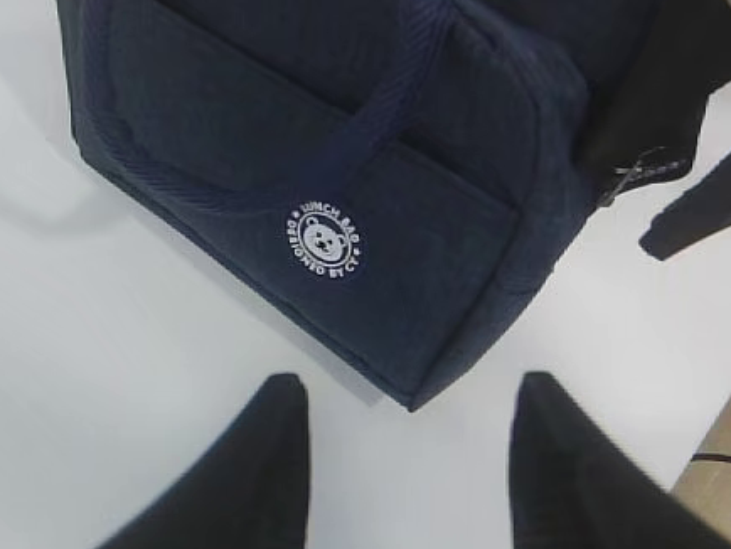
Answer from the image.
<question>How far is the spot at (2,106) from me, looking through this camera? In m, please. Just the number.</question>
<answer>0.425</answer>
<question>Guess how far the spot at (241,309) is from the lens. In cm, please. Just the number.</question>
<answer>39.0</answer>
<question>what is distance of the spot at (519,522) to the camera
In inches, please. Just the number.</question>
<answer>4.5</answer>
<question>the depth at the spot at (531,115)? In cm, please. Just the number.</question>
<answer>20.5</answer>
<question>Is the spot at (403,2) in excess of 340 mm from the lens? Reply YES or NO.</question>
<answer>NO</answer>
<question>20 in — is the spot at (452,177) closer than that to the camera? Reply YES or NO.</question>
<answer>YES</answer>
